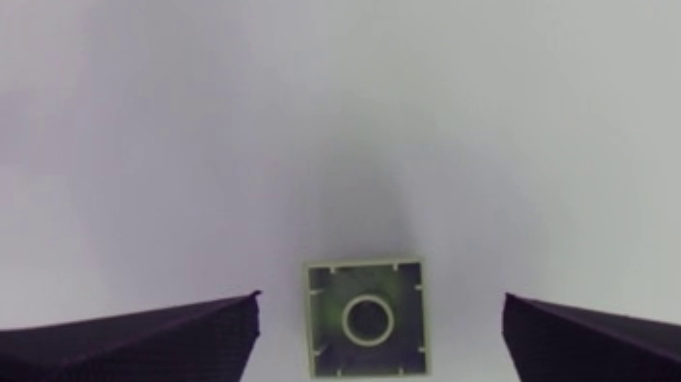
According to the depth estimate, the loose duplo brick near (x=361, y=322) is 11.3 cm from the camera.
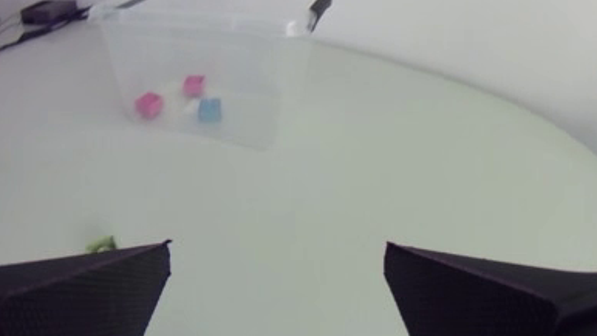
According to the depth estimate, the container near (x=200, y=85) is 40.4 cm from the camera.
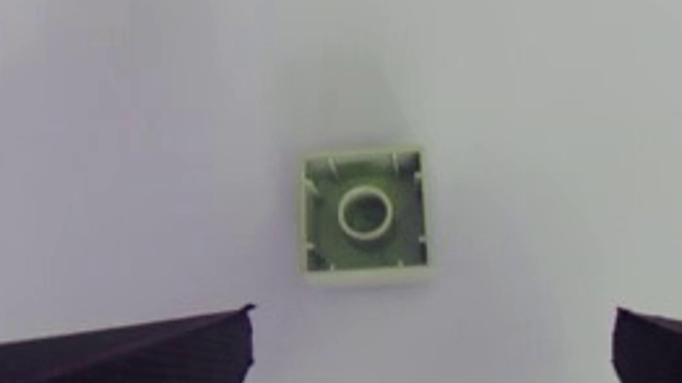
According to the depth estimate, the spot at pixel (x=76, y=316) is 17.1 cm from the camera.
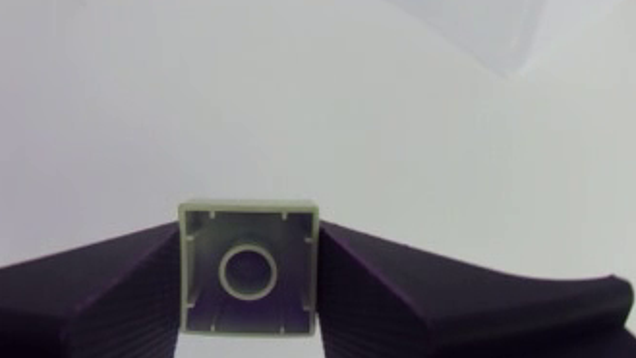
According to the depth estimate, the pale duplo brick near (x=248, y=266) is 9.7 cm from the camera.
